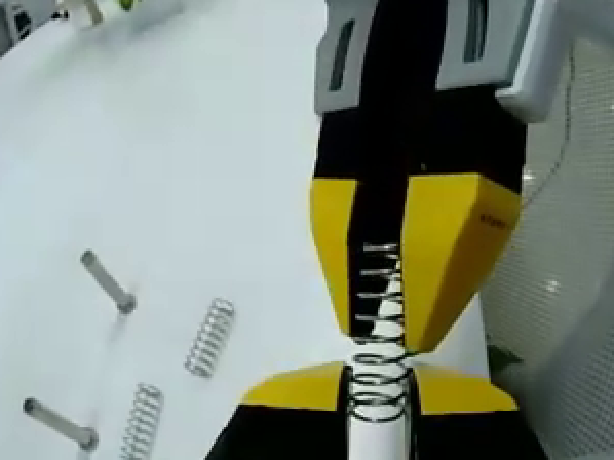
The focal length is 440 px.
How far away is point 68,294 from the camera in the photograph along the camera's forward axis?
0.324m

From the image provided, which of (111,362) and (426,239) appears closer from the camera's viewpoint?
(426,239)

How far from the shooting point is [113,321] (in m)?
0.298

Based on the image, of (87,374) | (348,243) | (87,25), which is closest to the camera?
(348,243)

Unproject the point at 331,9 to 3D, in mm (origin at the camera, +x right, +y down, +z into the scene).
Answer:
(7, -78, 141)

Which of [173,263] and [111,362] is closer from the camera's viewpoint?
[111,362]

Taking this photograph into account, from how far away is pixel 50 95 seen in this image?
642 mm

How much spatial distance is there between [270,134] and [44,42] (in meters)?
0.969

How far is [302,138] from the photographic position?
0.395 metres

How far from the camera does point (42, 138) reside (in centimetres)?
53.3

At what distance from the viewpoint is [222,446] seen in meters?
0.073

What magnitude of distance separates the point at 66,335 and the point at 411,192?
30.3 centimetres

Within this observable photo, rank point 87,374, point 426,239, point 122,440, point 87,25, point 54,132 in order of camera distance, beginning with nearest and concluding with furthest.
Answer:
point 426,239, point 122,440, point 87,374, point 54,132, point 87,25

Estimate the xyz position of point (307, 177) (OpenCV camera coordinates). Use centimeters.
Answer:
(0.0, -4.3, 35.8)

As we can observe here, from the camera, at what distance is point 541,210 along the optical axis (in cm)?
25.8

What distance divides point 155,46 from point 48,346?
0.544 metres

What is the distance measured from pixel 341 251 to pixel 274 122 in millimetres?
322

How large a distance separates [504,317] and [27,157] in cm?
59.0

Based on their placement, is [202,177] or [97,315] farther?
[202,177]

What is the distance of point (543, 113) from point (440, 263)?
45 mm

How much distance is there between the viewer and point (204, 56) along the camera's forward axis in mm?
581

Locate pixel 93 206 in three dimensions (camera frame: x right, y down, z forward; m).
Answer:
(-0.214, -0.016, 0.396)

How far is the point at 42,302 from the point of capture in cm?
32.4
